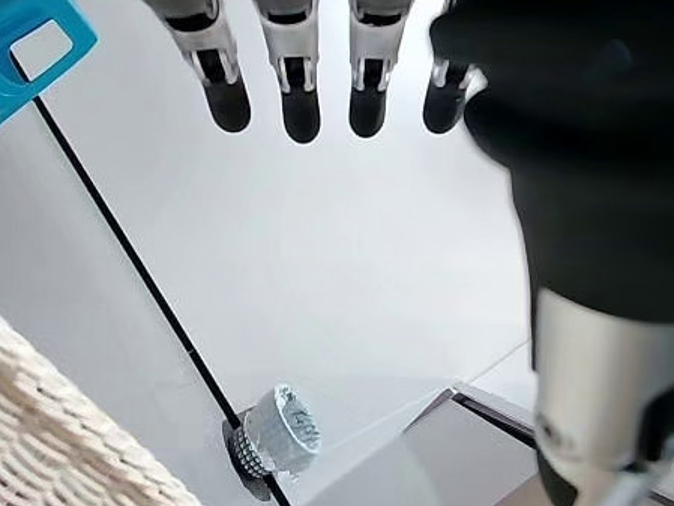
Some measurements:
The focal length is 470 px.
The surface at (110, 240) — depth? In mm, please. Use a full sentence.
Relative to the camera, the surface at (110, 240) sits at a depth of 1656 millimetres.
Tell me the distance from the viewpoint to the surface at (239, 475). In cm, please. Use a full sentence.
In camera coordinates, the surface at (239, 475) has a depth of 156.7 centimetres.
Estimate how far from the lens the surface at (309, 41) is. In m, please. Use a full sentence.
The camera is separated from the surface at (309, 41) by 0.147 metres.
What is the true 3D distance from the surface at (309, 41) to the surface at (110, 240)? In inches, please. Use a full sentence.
The real-world distance between the surface at (309, 41) and the surface at (110, 240) is approximately 67.3 inches.
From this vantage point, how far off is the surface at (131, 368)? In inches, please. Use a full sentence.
The depth of the surface at (131, 368) is 48.6 inches.
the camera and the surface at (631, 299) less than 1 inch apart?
no
